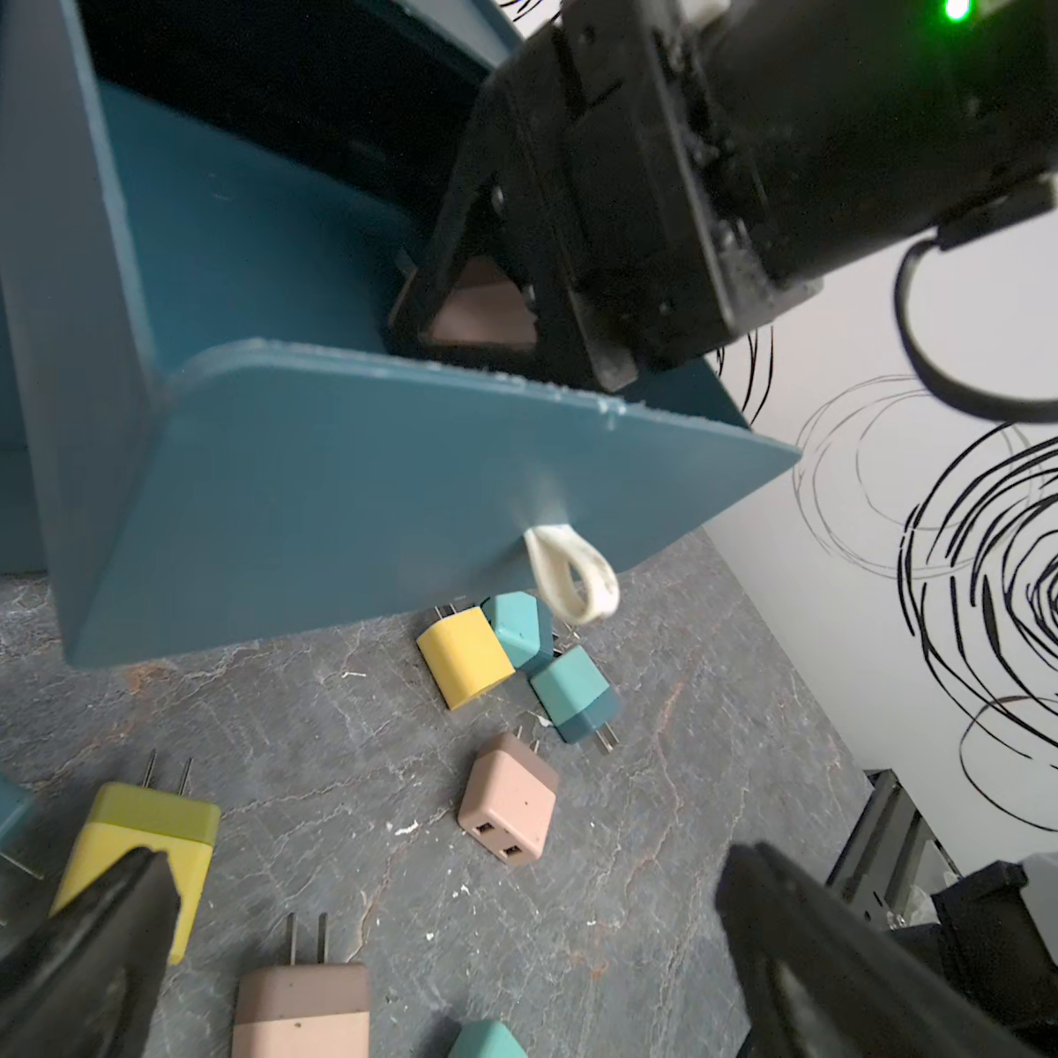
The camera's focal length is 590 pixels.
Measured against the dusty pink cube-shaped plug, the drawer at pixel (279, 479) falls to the left in the image.
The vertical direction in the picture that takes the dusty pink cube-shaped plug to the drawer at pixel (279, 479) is up.
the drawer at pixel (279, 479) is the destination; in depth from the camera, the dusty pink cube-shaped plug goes closer
